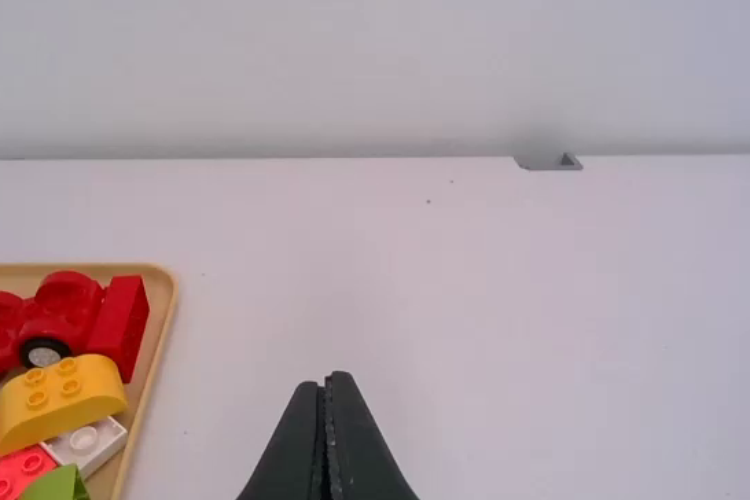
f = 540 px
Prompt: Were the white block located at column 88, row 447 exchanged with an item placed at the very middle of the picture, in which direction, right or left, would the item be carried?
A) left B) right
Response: A

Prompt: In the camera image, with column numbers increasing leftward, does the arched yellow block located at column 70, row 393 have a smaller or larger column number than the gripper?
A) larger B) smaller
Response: A

